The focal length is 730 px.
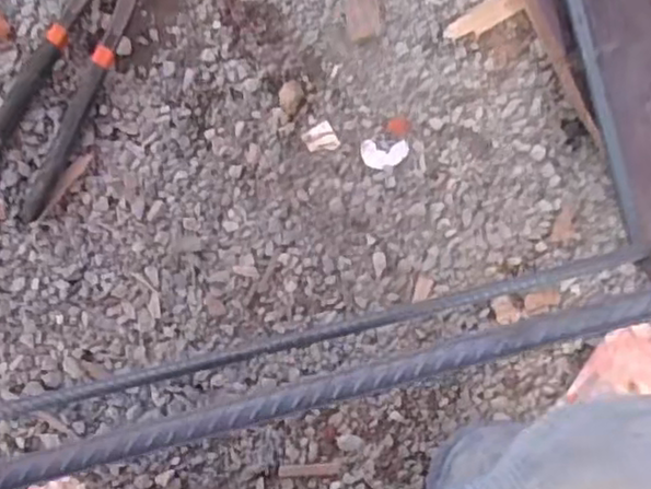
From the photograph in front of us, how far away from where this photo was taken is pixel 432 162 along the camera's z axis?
1.823 feet

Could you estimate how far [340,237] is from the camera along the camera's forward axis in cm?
54.1

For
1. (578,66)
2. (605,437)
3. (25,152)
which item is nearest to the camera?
(605,437)

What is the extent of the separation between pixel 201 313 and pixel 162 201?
84mm

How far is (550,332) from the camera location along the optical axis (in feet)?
0.806

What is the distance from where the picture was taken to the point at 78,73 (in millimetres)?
504

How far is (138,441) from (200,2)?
15.24 inches

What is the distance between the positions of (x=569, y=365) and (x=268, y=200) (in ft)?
0.854

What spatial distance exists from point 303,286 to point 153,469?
6.72 inches

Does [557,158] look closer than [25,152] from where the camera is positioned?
No

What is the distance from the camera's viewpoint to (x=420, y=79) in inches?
21.96

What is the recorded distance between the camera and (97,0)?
20.08 inches

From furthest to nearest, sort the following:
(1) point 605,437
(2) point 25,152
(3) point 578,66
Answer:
(3) point 578,66 → (2) point 25,152 → (1) point 605,437

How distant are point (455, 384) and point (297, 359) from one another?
0.123m

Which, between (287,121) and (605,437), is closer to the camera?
(605,437)

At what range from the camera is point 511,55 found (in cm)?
56.9

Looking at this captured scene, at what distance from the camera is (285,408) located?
8.97 inches

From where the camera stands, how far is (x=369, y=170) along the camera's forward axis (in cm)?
54.6

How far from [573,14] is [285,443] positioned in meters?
0.364

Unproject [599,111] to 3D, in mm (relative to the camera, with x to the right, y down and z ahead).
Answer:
(189, -91, 544)

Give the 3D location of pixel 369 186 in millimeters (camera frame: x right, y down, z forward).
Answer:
(31, -41, 546)

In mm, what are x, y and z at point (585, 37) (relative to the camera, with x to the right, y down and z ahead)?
(178, -141, 541)
